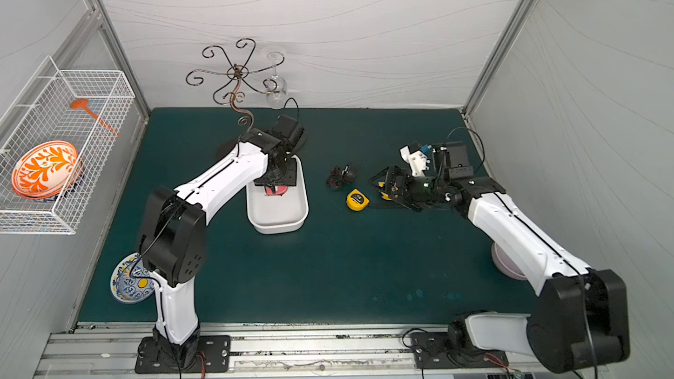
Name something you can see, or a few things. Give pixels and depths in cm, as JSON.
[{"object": "orange spatula", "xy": [81, 103], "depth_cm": 79.3}, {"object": "orange white patterned plate", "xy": [40, 167], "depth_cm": 64.5}, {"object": "white wire basket", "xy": [39, 173], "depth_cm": 64.3}, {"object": "wine glass", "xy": [277, 90], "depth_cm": 97.1}, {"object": "copper wire glass stand", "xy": [239, 74], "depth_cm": 88.3}]
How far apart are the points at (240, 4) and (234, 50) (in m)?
0.141
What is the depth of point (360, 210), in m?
0.974
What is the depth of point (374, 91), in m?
1.206
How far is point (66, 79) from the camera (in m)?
0.780
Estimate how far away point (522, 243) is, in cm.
49.3
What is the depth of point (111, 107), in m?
0.719
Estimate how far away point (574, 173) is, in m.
0.807
